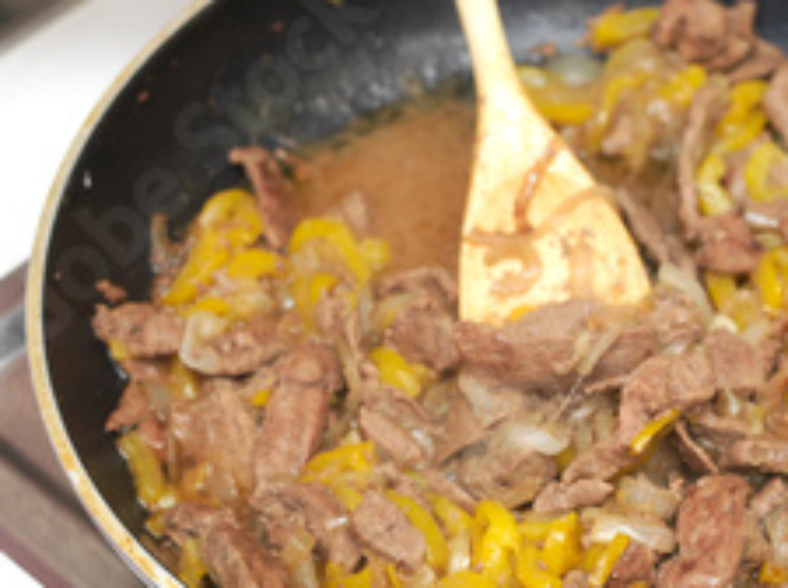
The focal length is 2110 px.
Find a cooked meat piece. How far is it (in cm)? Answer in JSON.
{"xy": [576, 341], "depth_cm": 54.6}
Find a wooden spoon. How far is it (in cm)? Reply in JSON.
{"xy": [513, 134], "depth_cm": 56.5}
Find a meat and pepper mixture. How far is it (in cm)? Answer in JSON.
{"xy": [621, 428], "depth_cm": 53.3}
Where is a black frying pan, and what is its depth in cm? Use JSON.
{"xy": [418, 40], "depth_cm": 62.8}
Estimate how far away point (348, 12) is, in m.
0.61
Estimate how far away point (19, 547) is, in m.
0.53
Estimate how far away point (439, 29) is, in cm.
62.9
